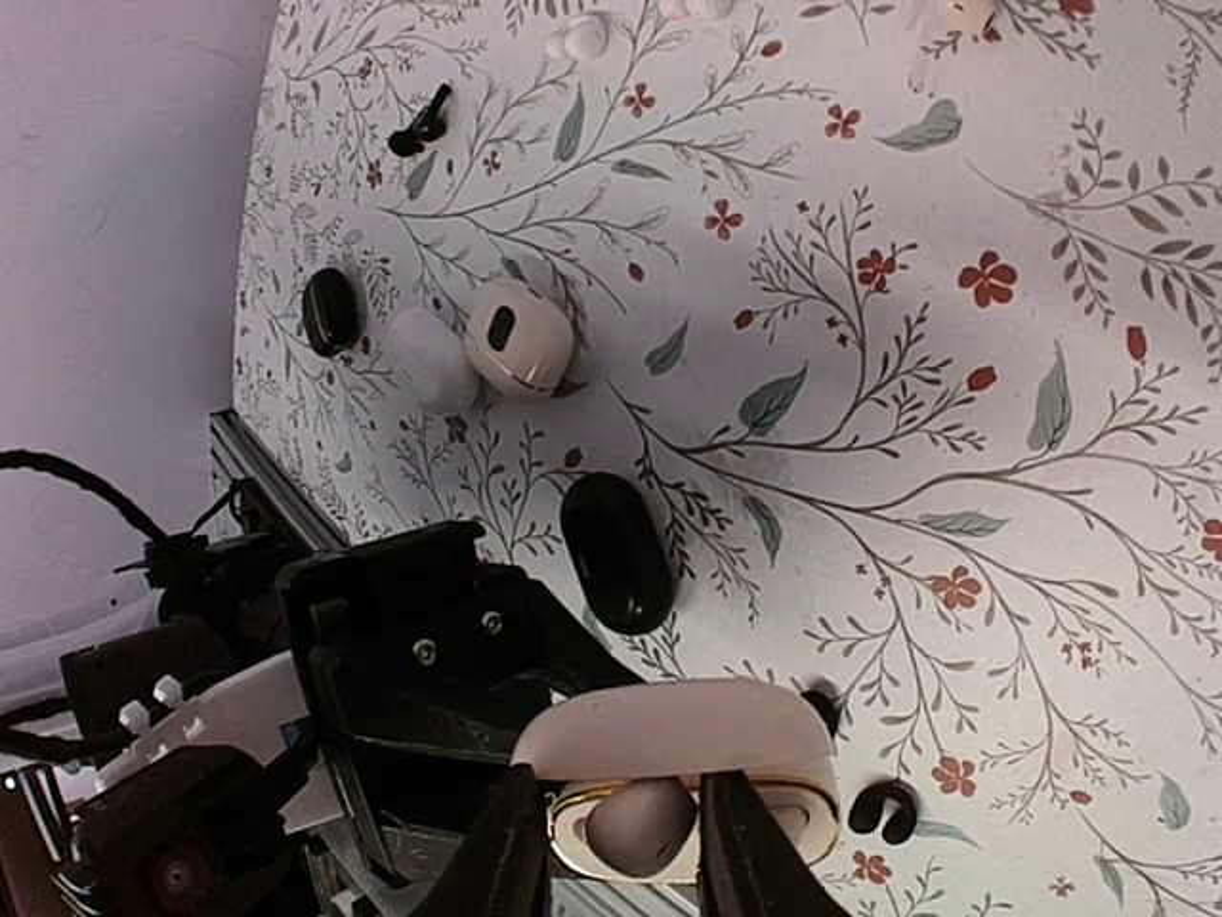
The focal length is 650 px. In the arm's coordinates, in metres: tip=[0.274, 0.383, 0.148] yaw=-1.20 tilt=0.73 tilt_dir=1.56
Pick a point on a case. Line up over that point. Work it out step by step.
Case: pixel (667, 736)
Going straight down, the gripper lands at: (893, 545)
Offset right in the image ≈ 0.003 m
Offset up in the image ≈ 0.008 m (measured parallel to the ground, though from here the point appears below the landing spot)
Image right, in the arm's axes = (cos(yaw), sin(yaw)) = (cos(-1.20), sin(-1.20)) = (0.362, -0.932)
Image up, in the arm's axes = (-sin(yaw), cos(yaw)) = (0.932, 0.362)
Move = offset right × image right + offset up × image up = 0.003 × (0.362, -0.932) + 0.008 × (0.932, 0.362) = (0.009, 0.000) m
Target = tip + move = (0.274, 0.383) + (0.009, 0.000) = (0.283, 0.383) m
Length of the move = √(0.009² + 0.000²) = 0.009 m
Already lined up (within 0.02 m)? 0.009 < 0.02, so yes
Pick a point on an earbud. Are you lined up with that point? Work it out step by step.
Earbud: pixel (638, 826)
Going straight down, the gripper lands at: (893, 545)
Offset right in the image ≈ 0.005 m (measured parallel to the ground, though from here the point appears left of the landing spot)
Offset up in the image ≈ -0.003 m
Image right, in the arm's axes = (cos(yaw), sin(yaw)) = (cos(-1.20), sin(-1.20)) = (0.362, -0.932)
Image up, in the arm's axes = (-sin(yaw), cos(yaw)) = (0.932, 0.362)
Move = offset right × image right + offset up × image up = 0.005 × (0.362, -0.932) + (-0.003) × (0.932, 0.362) = (-0.001, -0.006) m
Target = tip + move = (0.274, 0.383) + (-0.001, -0.006) = (0.273, 0.377) m
Length of the move = √((-0.001)² + (-0.006)²) = 0.006 m
Lined up (within 0.02 m)? 0.006 < 0.02, so yes
